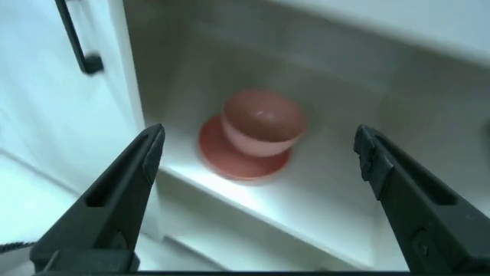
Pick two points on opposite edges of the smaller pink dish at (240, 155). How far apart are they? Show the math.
Actual span ≈ 13.9 cm
Opposite edges: (200, 135), (274, 172)
Apparent span = √((274 − 200)² + (172 − 135)²) = 83 px
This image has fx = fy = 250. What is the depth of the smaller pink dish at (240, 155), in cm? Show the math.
Depth = focal length × actual span ÷ apparent span = 250 × 13.9 ÷ 83 = 41.9 cm
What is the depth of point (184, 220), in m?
0.616
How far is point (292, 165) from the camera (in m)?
0.412
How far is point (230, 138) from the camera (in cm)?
40.3
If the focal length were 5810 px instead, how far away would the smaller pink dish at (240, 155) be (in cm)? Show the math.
Depth = focal length × actual span ÷ apparent span = 5810 × 13.9 ÷ 83 = 973.0 cm
